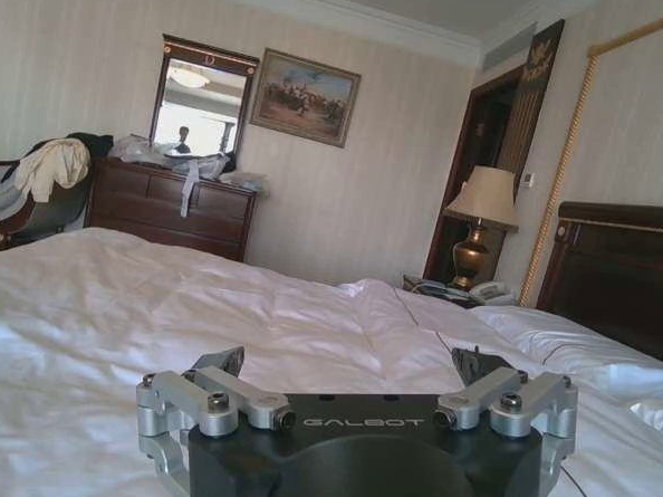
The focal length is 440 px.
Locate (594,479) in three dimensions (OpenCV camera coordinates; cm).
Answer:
(36.2, 31.9, 59.5)

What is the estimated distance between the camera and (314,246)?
12.621 feet

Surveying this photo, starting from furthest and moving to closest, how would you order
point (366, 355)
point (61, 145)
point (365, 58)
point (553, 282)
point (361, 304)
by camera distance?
point (365, 58), point (61, 145), point (553, 282), point (361, 304), point (366, 355)

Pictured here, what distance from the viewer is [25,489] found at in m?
0.446

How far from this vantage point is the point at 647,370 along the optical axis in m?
1.298

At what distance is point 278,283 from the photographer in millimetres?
1654

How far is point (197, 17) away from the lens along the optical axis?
3.481m

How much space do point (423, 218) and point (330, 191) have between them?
0.865 meters

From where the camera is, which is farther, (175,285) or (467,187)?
(467,187)

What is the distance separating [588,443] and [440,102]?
351.9 centimetres

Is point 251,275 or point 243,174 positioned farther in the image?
point 243,174

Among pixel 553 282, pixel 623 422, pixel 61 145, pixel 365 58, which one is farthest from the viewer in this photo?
pixel 365 58

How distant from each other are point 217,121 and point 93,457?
3371mm

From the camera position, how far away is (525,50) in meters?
2.999

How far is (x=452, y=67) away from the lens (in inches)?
148.08

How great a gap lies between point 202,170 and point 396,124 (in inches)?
66.36

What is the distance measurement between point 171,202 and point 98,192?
20.15 inches

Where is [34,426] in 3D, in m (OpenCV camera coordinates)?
(-0.377, 0.225, 0.541)

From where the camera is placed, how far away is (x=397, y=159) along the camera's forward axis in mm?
3820

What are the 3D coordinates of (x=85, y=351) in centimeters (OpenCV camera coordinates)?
(-43.0, 18.0, 75.1)

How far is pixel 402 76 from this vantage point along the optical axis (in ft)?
12.221

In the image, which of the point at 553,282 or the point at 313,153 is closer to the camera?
the point at 553,282

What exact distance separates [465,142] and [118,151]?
2759 mm
